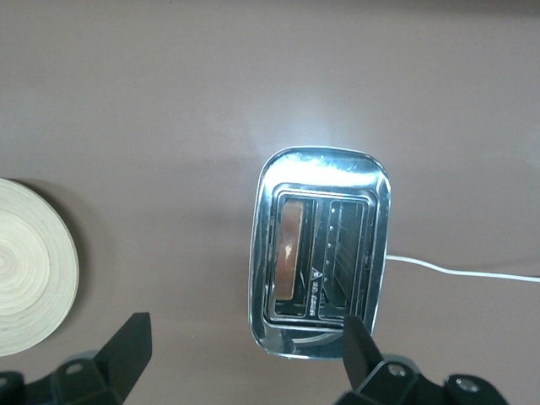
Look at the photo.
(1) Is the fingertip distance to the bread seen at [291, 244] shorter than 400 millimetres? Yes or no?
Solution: yes
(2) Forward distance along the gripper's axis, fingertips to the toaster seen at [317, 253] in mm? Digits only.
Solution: 214
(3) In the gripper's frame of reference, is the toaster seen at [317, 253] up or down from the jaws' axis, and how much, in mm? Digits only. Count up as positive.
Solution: -23
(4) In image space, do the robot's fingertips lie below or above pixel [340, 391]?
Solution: above
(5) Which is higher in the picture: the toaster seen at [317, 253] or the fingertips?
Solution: the toaster seen at [317, 253]
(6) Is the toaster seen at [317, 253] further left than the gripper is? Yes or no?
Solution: no
